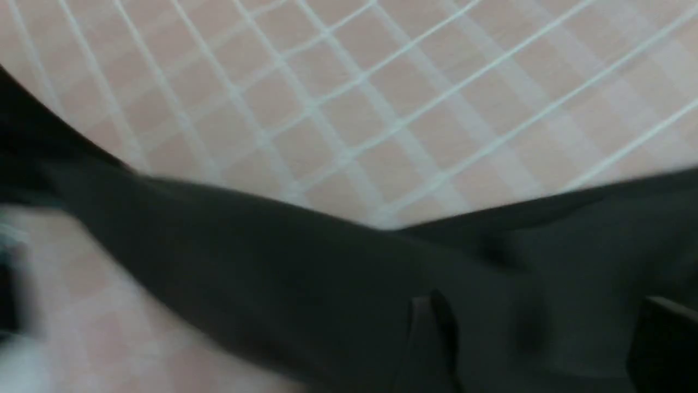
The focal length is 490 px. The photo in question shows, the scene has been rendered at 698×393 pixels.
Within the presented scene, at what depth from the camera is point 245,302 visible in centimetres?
29.3

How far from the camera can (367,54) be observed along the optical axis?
0.345 metres

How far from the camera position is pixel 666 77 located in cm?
29.8

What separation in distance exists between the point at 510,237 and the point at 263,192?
0.156m

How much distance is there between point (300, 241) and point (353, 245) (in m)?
0.033

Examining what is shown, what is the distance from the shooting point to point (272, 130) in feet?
1.108

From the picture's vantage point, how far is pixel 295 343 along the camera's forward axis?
283mm

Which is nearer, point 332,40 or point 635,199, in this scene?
point 635,199

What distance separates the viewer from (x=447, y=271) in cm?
28.2

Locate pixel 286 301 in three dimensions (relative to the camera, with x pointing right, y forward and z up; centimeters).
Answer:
(-4.3, 29.1, -5.6)

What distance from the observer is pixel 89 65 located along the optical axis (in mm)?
388

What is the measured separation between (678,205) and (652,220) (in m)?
0.017

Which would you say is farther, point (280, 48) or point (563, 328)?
point (280, 48)

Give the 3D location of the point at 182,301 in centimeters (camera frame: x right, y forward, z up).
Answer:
(-10.7, 30.1, -5.8)

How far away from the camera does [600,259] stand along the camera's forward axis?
0.273 meters

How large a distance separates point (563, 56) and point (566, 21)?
0.027m

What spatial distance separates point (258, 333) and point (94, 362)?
4.04 inches

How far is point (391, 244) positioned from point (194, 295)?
0.402ft

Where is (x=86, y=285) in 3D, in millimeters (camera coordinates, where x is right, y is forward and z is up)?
(-174, 318, -51)

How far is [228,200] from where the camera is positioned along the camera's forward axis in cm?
31.9
